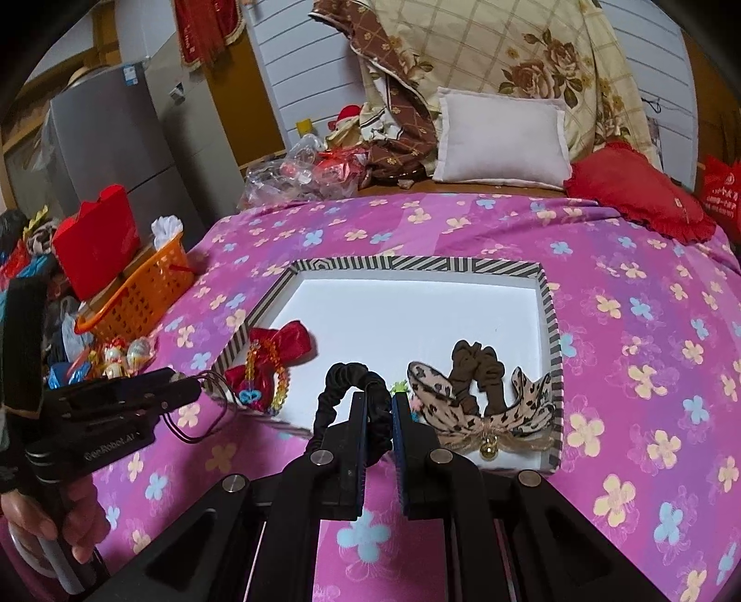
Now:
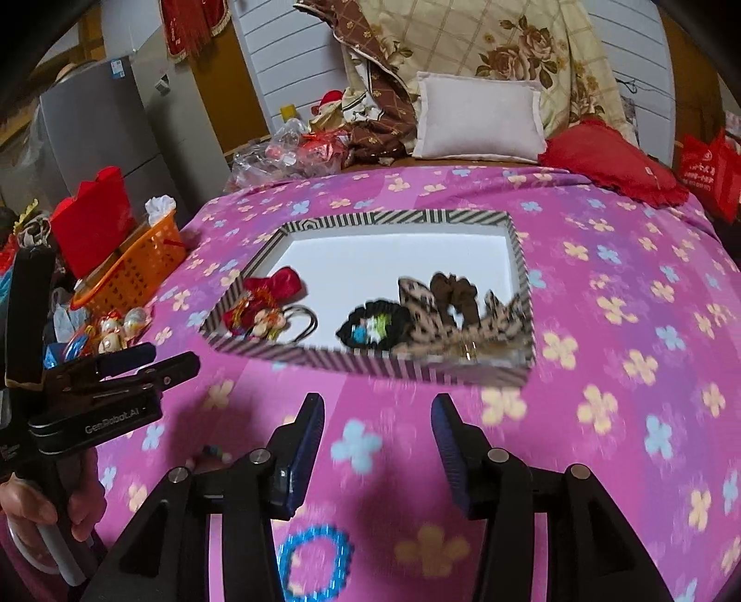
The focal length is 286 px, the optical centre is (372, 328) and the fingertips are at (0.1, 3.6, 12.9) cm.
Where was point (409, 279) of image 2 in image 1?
[421, 365]
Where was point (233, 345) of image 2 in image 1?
[236, 409]
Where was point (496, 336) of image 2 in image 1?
[521, 426]
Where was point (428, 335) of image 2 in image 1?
[446, 427]
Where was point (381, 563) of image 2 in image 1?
out of view
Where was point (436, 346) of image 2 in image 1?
[455, 437]
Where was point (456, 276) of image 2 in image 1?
[482, 345]
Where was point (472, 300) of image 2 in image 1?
[498, 380]
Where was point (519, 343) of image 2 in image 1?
[546, 441]
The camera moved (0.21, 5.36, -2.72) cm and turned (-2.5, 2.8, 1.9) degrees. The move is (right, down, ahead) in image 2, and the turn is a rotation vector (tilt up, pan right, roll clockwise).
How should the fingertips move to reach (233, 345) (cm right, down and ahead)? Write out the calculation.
Match in image 1: (236, 409)
Lens distortion: too large to triangulate
Depth ~ 27.1 cm
Right of the camera ~ -14.4 cm
Down from the camera ~ 1.7 cm
From the fingertips = (right, down, depth) - fingertips = (-14.4, 1.7, 27.1) - (0.1, 3.6, 12.9) = (-14.5, -1.9, 14.2) cm
Would the fingertips close on that exact spot? no
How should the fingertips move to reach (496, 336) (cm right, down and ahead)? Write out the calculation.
Match in image 1: (521, 426)
Lens distortion: too large to triangulate
Depth ~ 21.3 cm
Right of the camera ~ 9.9 cm
Down from the camera ~ 0.6 cm
From the fingertips = (right, down, depth) - fingertips = (9.9, 0.6, 21.3) - (0.1, 3.6, 12.9) = (9.8, -3.0, 8.4) cm
Would the fingertips close on that exact spot? no
